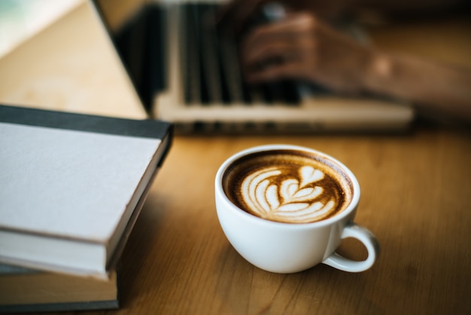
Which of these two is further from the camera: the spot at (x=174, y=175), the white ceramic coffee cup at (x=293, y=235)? It would be the spot at (x=174, y=175).
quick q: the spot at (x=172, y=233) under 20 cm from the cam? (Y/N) N
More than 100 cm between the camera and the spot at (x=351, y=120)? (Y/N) N
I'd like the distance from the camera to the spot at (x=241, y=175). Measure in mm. Maybe 504 mm.
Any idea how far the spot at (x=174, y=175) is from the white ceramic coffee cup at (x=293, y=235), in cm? Just about 17.9 cm.
